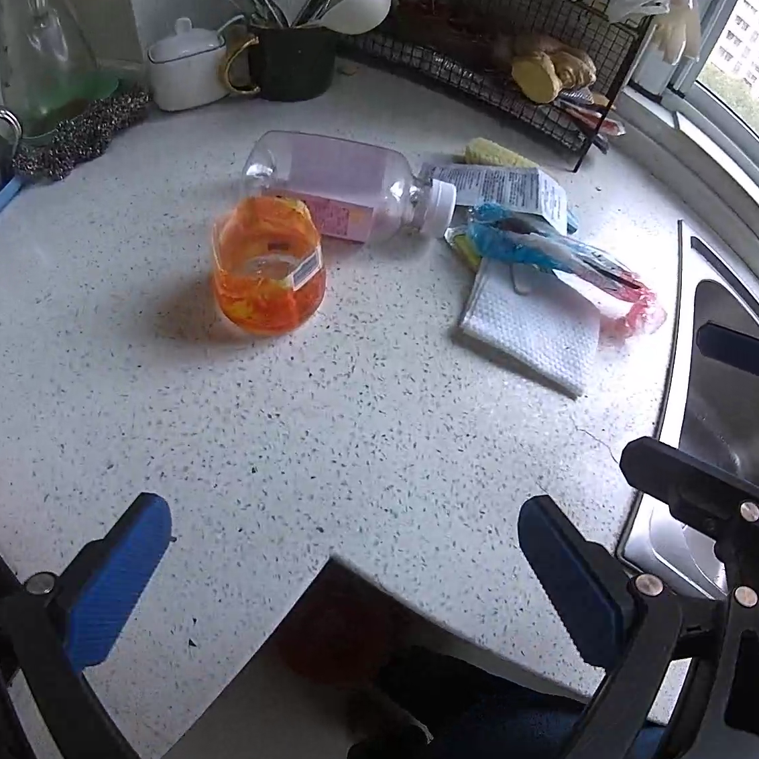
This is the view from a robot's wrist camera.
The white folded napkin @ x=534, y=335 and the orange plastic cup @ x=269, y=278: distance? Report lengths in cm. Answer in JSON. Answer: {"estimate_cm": 16.3}
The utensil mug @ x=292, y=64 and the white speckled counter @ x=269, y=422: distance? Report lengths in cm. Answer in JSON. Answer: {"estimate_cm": 31.7}
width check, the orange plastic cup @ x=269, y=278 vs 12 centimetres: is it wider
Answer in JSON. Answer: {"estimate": false}
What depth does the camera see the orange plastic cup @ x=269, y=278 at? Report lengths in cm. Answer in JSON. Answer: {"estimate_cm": 18.7}
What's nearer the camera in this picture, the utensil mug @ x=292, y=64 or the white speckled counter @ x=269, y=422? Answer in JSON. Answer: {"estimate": "white speckled counter"}
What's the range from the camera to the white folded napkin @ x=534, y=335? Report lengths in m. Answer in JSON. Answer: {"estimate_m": 0.235}
